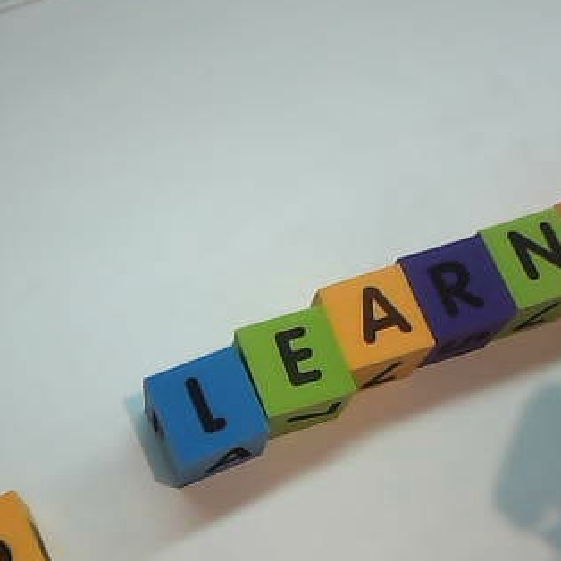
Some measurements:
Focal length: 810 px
The side of the image the green cube near (536, 251) must move toward to reach the blue block near (202, 406) is the left.
Vertical direction of the green cube near (536, 251) from the green block near (293, 358) in the frame: up
direction to move the green block near (293, 358) to reach the green cube near (536, 251), left or right: right
Vertical direction in the photo, the blue block near (202, 406) to the green cube near (536, 251): up.
